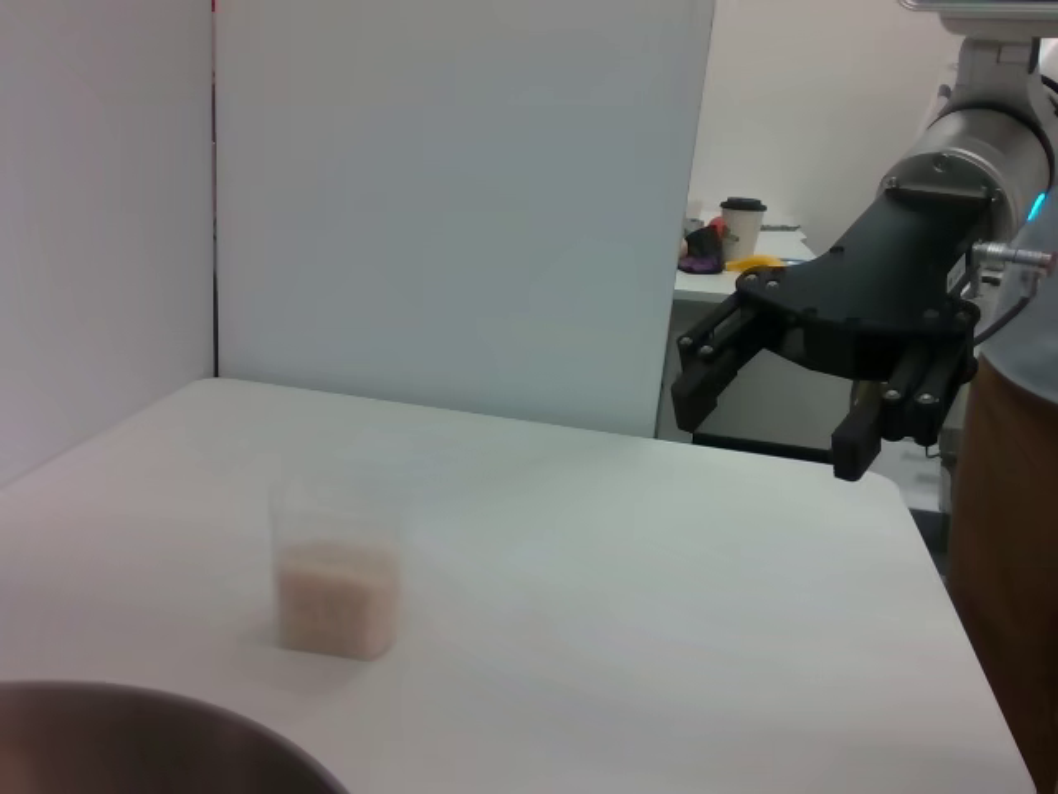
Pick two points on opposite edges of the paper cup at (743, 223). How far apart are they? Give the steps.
Actual size: about 11.5 cm
Edge pixels: (743, 197), (743, 257)
Size in the image = 257 - 197 = 60 px
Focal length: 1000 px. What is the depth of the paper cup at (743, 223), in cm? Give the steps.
Distance from the camera = focal length * actual size / size in the image = 1000 * 11.5 / 60 = 191.7 cm
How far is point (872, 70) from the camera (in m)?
2.46
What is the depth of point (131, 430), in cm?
75.5
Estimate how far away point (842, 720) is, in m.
0.48
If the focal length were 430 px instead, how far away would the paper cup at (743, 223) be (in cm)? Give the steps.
Distance from the camera = focal length * actual size / size in the image = 430 * 11.5 / 60 = 82.4 cm
